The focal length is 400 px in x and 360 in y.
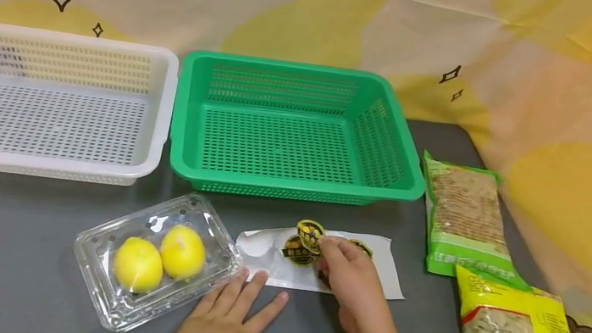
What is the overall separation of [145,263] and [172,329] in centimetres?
9.5

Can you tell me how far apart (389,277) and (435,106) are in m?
0.381

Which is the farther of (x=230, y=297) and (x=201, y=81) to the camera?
(x=201, y=81)

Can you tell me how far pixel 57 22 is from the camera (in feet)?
1.802

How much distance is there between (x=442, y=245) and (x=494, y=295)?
0.089 metres

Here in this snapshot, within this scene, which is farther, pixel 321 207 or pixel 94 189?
pixel 321 207

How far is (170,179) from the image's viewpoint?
0.601 metres

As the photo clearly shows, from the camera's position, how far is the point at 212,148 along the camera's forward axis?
646mm

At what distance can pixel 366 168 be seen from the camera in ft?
2.272

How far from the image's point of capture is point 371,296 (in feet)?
1.600

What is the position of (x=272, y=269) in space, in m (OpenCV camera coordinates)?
(-0.035, 0.156, 0.566)

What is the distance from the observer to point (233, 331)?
468mm

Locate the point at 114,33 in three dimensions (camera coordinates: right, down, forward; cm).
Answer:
(-28.4, -23.4, 58.0)

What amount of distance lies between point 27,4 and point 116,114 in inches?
8.77

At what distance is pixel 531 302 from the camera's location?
606mm

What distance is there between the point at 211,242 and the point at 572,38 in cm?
61.4

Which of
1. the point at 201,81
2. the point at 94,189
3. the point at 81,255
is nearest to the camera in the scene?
the point at 81,255

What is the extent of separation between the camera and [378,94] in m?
0.718

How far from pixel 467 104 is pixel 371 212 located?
297 millimetres

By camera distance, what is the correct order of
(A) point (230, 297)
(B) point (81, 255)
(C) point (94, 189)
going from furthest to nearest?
(C) point (94, 189)
(A) point (230, 297)
(B) point (81, 255)

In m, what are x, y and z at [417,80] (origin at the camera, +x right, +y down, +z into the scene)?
(0.209, -0.170, 0.747)

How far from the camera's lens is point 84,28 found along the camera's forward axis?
0.566m
